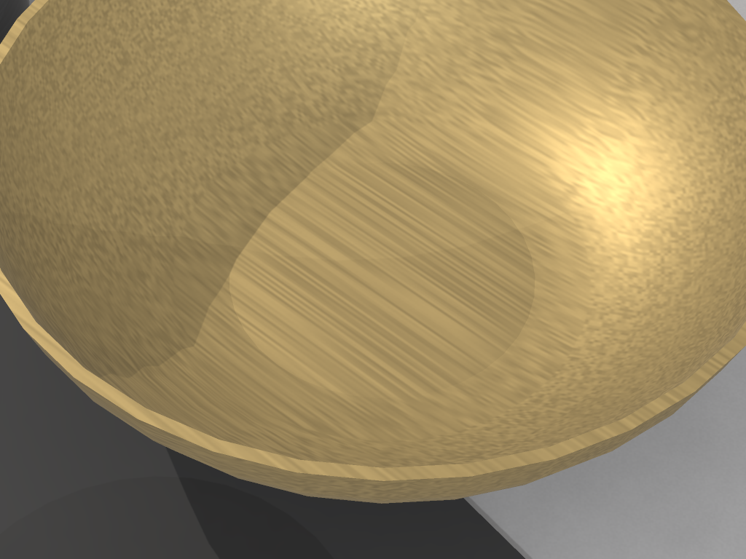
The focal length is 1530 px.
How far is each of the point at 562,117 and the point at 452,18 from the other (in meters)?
0.043

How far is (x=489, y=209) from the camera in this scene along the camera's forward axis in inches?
16.42

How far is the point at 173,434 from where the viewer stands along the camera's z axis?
0.303 metres

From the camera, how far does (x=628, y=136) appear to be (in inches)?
16.19

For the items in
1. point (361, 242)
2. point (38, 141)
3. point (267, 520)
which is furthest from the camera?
point (361, 242)

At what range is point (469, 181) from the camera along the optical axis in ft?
1.389

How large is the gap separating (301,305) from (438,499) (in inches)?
3.56

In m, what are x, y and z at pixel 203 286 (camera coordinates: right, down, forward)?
(-0.044, 0.002, 0.396)

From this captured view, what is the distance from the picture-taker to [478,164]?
42.6 cm

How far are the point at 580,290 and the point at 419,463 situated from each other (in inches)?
2.89

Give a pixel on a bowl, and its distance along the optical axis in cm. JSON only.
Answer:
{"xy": [379, 227], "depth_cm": 41.2}

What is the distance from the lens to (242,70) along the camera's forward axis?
428 millimetres

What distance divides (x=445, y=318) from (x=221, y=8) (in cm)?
10.9

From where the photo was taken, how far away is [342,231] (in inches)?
16.17

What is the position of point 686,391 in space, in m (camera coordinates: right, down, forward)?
(0.064, 0.023, 0.312)

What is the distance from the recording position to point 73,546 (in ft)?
1.158

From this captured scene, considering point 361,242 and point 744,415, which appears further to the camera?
point 361,242

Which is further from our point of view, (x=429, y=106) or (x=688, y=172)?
(x=429, y=106)
